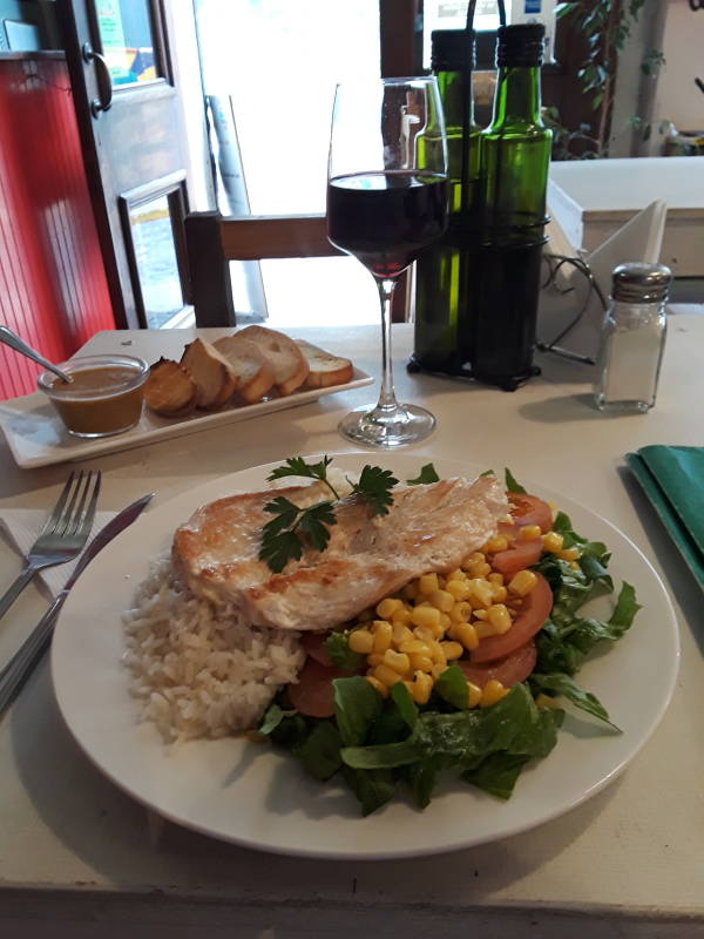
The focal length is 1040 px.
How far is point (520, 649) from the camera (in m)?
0.464
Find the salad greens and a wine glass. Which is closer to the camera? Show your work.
Salad greens: pixel (446, 718), depth ≈ 42.7 cm
Wine glass: pixel (387, 215), depth ≈ 65.9 cm
Compare the depths: 42.7 < 65.9
Closer to the camera: salad greens
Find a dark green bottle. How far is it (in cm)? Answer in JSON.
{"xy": [510, 214], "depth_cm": 73.5}
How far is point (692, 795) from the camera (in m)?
0.436
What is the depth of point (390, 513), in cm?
52.8
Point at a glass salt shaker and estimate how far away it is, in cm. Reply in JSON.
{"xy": [633, 338], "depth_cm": 70.8}
